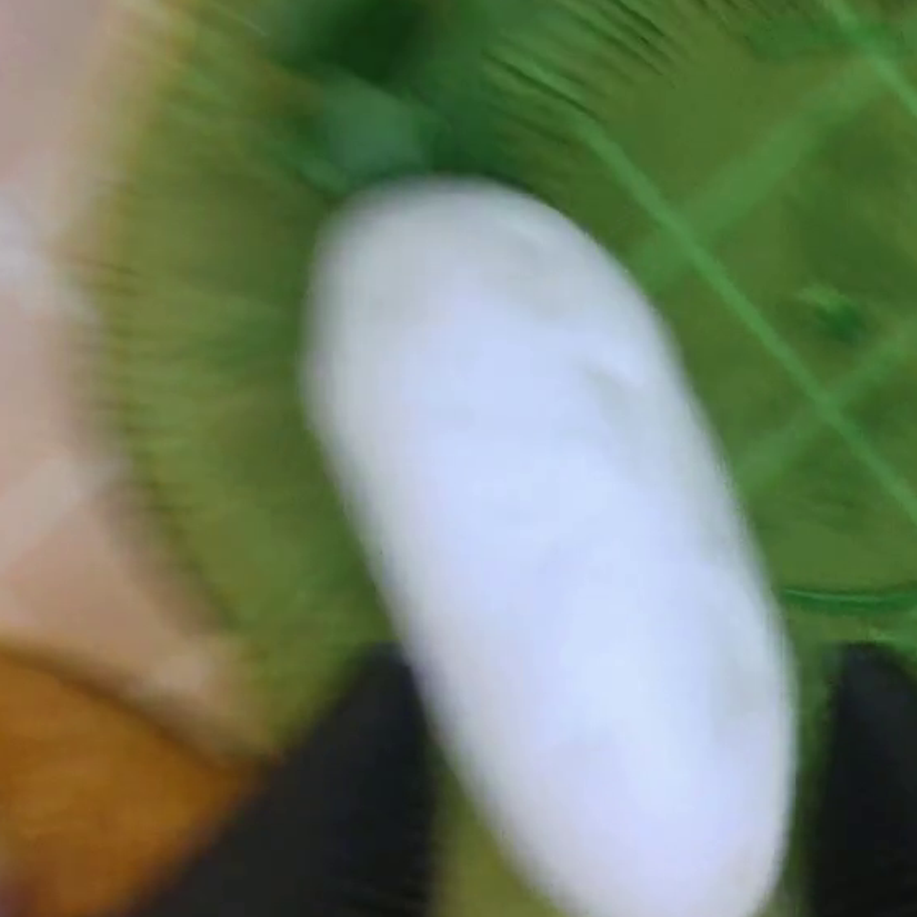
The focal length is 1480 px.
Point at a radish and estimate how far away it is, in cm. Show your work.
Location: (535, 514)
Opposite edges: (396, 626), (733, 492)
Apparent span = √((733 − 396)² + (626 − 492)²) = 363 px
Real span ≈ 5.2 cm
Depth = focal length × real span / apparent span = 1480 × 5.2 / 363 = 21.2 cm
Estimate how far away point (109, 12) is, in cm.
24.1
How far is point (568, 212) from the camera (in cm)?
24.1
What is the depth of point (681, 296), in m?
0.243
